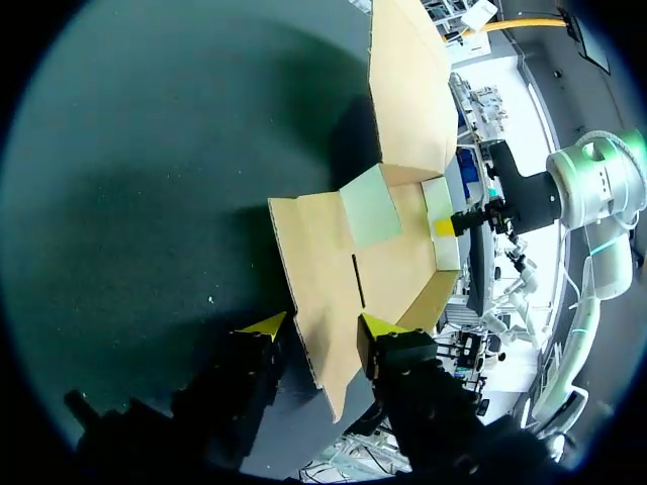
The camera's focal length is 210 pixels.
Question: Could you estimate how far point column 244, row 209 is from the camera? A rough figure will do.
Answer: 0.11 m

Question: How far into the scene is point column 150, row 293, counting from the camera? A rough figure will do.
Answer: 0.07 m

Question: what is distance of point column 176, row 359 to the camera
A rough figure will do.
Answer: 0.07 m

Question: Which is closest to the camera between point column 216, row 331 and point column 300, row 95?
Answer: Point column 216, row 331

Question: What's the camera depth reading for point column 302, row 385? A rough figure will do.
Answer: 0.12 m

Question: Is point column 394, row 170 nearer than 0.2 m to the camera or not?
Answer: Yep

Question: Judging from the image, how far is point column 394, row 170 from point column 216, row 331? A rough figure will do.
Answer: 0.15 m

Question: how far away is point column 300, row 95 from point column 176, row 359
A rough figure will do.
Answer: 0.19 m

